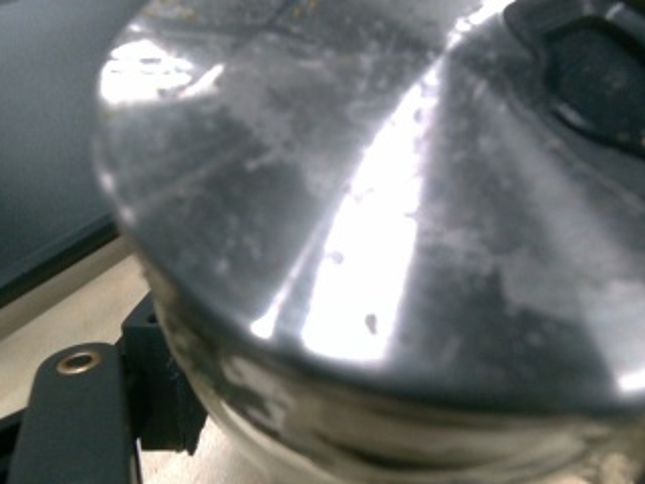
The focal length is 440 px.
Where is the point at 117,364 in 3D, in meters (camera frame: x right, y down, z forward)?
(-0.035, 0.021, 0.074)

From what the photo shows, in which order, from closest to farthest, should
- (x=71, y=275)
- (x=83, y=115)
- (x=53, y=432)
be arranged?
(x=53, y=432), (x=71, y=275), (x=83, y=115)

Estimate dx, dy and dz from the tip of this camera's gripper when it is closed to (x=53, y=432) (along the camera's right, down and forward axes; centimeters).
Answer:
(-4.6, 1.8, -5.4)

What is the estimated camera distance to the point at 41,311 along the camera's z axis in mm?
153

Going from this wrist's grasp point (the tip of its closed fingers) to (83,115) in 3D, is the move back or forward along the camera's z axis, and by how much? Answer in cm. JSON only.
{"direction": "forward", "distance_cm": 8.5}

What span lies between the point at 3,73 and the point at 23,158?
0.066 metres

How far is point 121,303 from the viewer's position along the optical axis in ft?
0.515

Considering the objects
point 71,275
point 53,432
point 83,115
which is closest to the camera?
point 53,432

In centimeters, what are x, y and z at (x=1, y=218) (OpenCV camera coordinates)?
(-12.0, -0.9, 16.2)

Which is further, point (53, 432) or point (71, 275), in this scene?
point (71, 275)

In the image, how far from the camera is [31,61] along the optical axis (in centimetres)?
22.0

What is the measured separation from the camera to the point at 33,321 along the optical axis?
0.492 feet

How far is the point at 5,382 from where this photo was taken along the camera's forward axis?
0.138 m

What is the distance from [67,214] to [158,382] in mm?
115

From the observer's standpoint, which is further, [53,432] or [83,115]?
[83,115]

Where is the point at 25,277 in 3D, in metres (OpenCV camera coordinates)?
(-0.099, 0.012, 0.144)

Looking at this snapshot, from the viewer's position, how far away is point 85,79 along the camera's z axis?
0.703 feet

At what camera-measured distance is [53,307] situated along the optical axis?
0.505 ft

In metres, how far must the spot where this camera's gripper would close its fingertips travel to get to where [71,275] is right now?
0.114

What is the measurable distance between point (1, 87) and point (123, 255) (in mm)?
114

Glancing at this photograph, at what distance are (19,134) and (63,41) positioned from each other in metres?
0.076

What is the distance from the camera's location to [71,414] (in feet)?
0.205

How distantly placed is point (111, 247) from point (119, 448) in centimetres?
12.7

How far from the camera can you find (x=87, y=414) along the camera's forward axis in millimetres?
63

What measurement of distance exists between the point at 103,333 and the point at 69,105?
0.382ft
